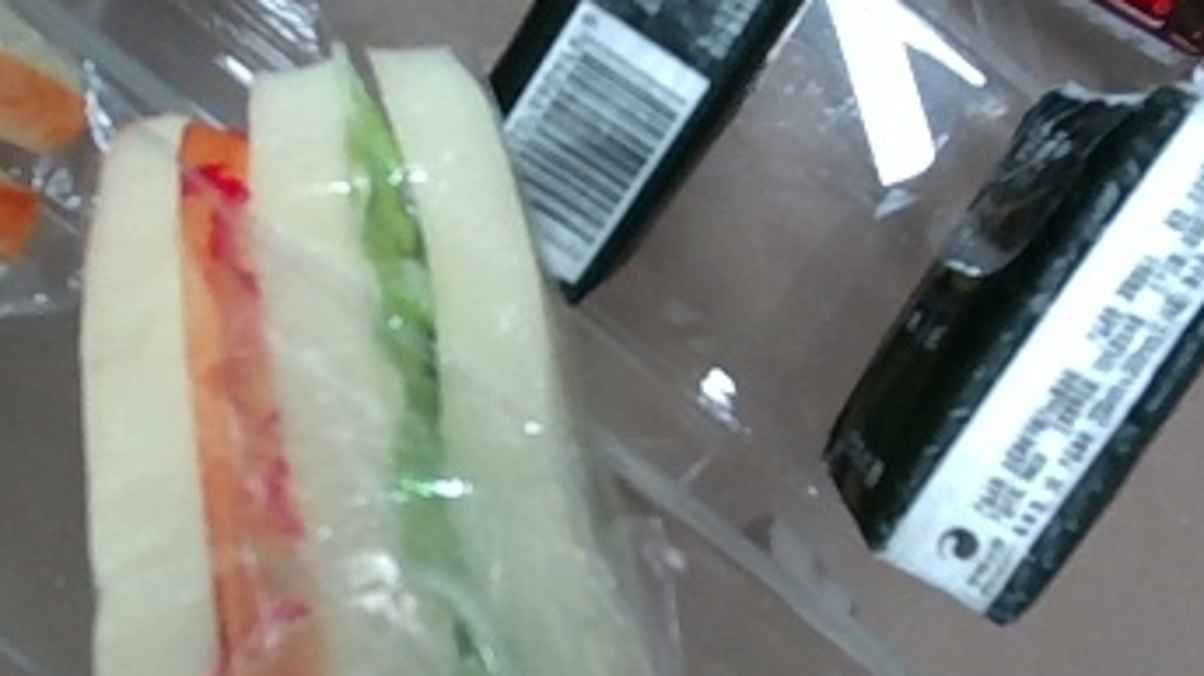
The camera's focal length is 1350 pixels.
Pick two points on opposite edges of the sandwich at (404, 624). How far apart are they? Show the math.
Physical size ≈ 4.5 cm
Edge pixels: (95, 635), (633, 617)
Size in the image = √((633 − 95)² + (635 − 617)²) = 538 px
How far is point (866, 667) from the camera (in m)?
0.33
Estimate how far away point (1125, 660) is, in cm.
32.6
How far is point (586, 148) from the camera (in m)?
0.18
